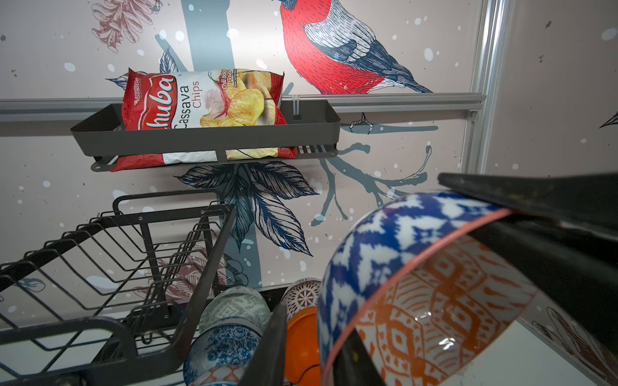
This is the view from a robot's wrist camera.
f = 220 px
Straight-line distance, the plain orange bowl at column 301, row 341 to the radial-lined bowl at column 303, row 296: 6.4 cm.
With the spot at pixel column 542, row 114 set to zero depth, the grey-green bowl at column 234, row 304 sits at -7.3 cm.
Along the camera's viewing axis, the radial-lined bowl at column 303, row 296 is 38.3 cm out.
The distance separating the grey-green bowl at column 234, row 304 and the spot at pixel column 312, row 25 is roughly 53.7 cm.
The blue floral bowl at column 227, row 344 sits 34.5 cm from the camera.
